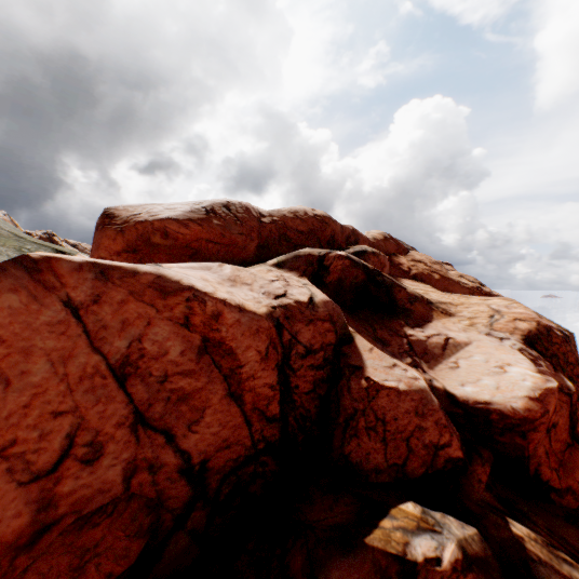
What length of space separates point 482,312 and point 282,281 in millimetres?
14649

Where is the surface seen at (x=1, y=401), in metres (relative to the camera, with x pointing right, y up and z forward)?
(-7.78, -2.99, 9.17)

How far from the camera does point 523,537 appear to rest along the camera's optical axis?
521 inches

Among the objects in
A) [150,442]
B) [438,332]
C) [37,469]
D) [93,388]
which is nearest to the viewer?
[37,469]

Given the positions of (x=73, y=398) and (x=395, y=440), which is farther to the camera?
(x=395, y=440)

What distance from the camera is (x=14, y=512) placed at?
9.20m

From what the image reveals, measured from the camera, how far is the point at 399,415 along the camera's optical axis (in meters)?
15.2

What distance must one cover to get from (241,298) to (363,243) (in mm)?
19696

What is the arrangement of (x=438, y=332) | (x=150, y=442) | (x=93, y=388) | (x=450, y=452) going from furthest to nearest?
(x=438, y=332) > (x=450, y=452) > (x=150, y=442) > (x=93, y=388)

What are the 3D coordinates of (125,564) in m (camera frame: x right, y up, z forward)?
(-4.83, -8.04, 10.48)

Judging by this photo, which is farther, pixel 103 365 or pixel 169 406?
pixel 169 406

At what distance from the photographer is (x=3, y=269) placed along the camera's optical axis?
1000 centimetres

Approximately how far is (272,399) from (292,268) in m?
9.71

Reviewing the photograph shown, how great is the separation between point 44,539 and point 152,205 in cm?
2114

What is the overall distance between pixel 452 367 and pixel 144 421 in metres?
15.4

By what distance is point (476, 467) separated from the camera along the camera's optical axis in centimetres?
1542

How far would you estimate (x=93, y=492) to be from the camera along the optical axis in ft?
35.5

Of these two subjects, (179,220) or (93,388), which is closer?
(93,388)

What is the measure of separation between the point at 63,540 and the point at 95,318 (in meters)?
6.35

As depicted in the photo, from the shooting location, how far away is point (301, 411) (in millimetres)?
16194

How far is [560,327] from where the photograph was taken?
24.7 m

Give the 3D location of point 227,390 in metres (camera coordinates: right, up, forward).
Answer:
(-2.56, -4.07, 14.28)

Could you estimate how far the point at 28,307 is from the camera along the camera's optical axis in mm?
10152
